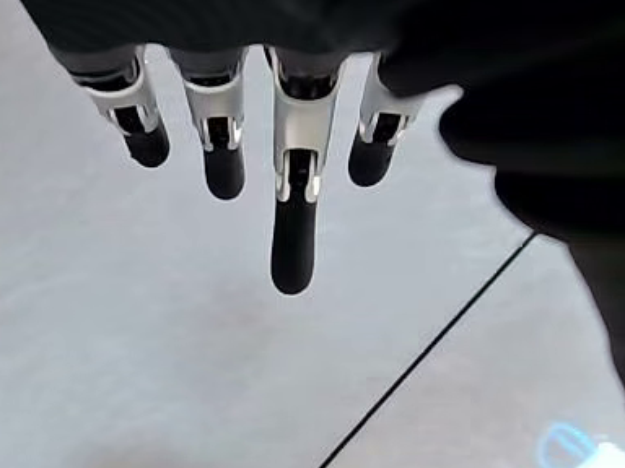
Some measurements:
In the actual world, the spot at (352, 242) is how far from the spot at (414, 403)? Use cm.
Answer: 18.8 centimeters
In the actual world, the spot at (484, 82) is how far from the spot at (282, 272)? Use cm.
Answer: 11.9 centimeters
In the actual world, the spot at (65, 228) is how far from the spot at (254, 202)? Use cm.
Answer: 25.6 centimeters
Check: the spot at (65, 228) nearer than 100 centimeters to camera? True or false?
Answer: True
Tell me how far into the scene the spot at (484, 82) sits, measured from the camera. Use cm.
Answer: 7.3 centimeters
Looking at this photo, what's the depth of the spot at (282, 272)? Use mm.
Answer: 181 millimeters
